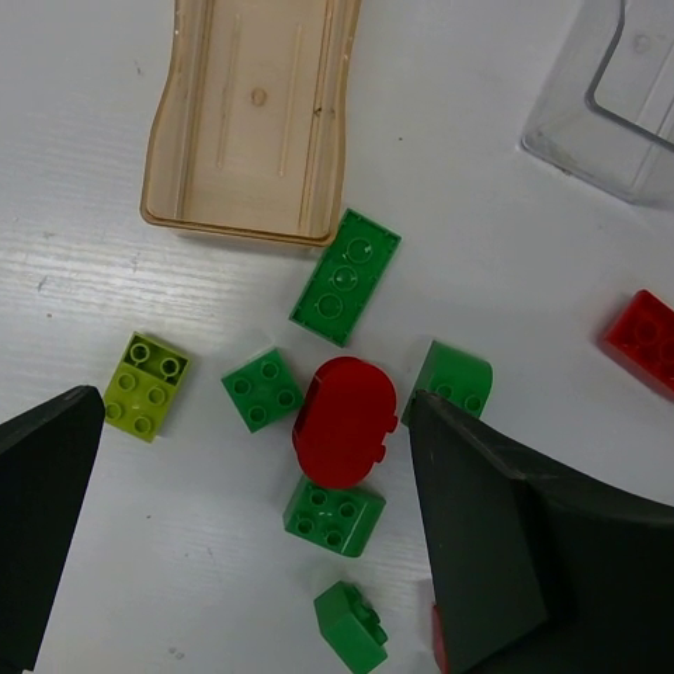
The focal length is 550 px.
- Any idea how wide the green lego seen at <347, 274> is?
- 3.0 centimeters
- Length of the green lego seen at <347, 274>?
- 6.3 centimeters
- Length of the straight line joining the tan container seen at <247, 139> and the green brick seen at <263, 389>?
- 12.9 centimeters
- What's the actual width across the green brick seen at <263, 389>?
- 3.1 centimeters
